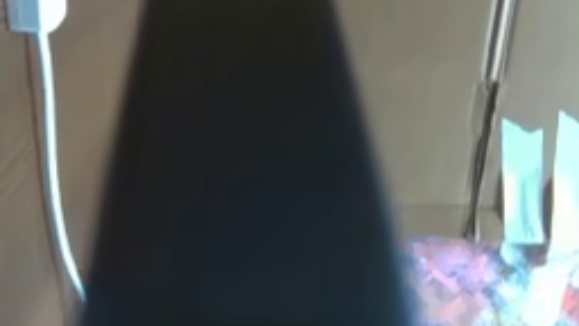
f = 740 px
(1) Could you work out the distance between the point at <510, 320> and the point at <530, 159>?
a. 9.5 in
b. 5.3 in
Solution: a.
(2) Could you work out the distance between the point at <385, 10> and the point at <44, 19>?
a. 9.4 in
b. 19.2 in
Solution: b.
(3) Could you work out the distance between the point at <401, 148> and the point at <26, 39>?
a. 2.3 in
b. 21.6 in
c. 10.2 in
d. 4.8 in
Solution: b.
